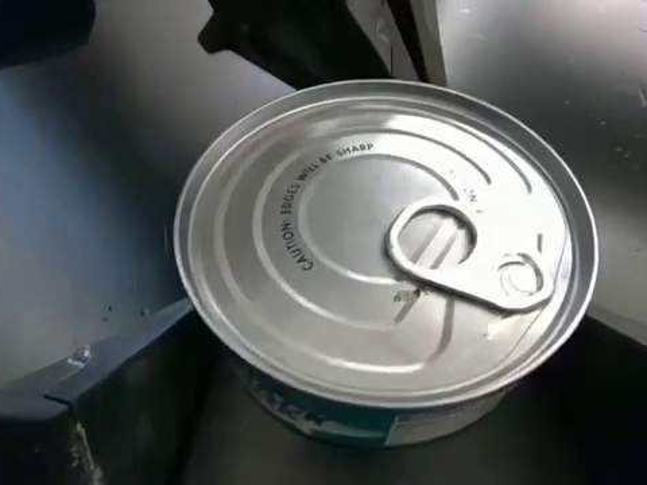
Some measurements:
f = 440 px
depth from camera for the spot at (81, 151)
Its depth is about 6.0 inches.
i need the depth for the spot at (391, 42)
It's about 5.1 inches away.
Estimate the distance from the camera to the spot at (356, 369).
I'd estimate 3.0 inches.
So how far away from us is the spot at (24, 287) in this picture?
It's roughly 4.8 inches from the lens.
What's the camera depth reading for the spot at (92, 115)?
That's 6.4 inches.
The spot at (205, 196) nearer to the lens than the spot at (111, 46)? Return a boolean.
true
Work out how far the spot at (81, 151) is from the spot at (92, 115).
Roughly 0.8 inches in a straight line.
